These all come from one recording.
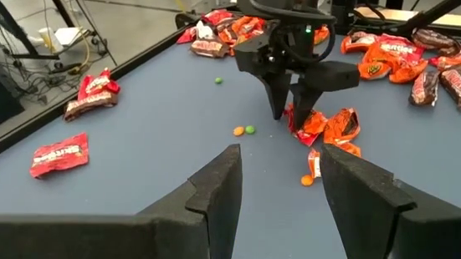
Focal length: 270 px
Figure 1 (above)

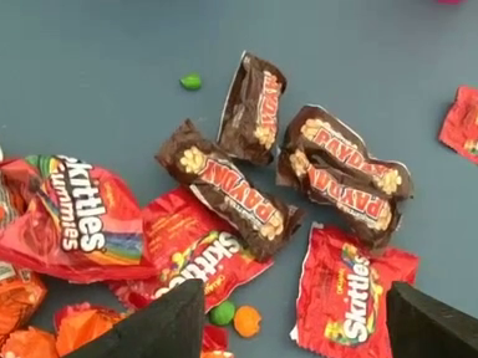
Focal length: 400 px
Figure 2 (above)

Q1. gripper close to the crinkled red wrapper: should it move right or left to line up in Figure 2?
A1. Right

